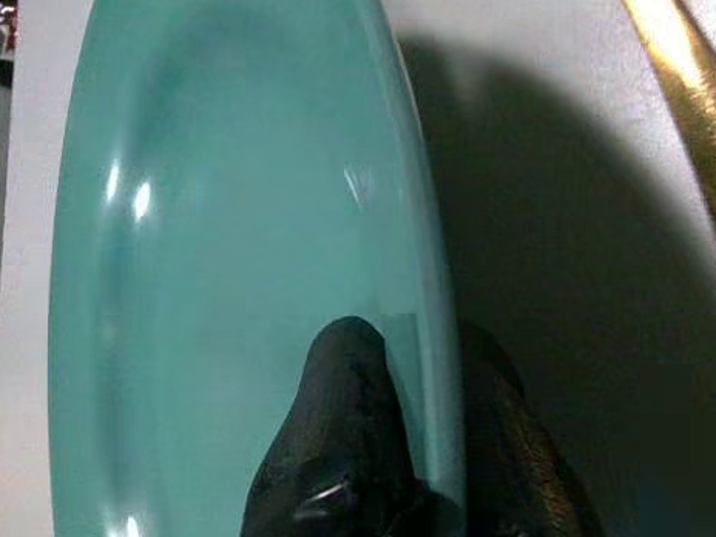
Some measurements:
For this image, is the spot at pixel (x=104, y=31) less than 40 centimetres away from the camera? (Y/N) Y.
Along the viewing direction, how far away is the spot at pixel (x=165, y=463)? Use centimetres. 18.1 centimetres.
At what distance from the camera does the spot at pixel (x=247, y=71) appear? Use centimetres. 13.5 centimetres.
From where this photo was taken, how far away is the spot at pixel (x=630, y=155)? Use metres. 0.099 metres.
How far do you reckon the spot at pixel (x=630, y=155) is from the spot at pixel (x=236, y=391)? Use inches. 3.8 inches.
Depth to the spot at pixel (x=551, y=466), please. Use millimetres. 64 millimetres.
